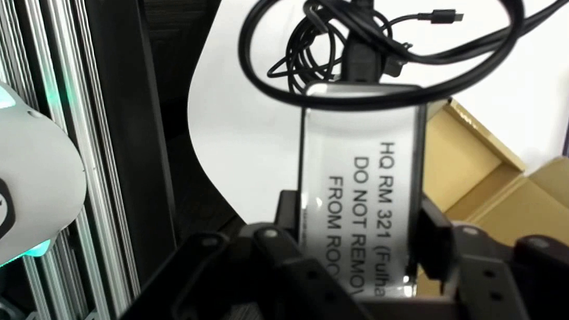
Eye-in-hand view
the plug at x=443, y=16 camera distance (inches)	17.1
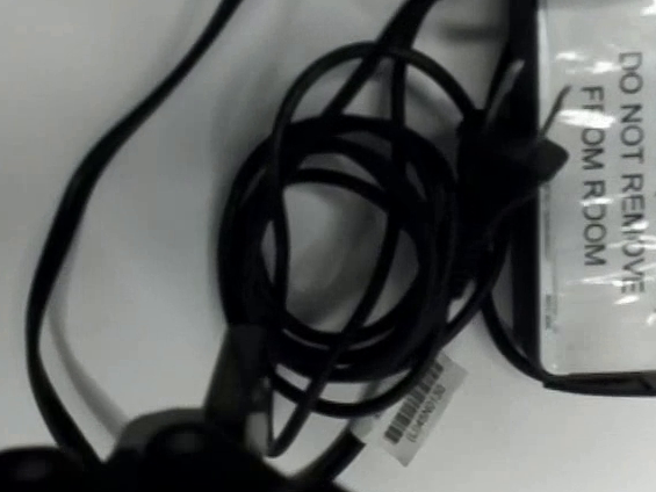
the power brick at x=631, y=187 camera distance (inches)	8.1
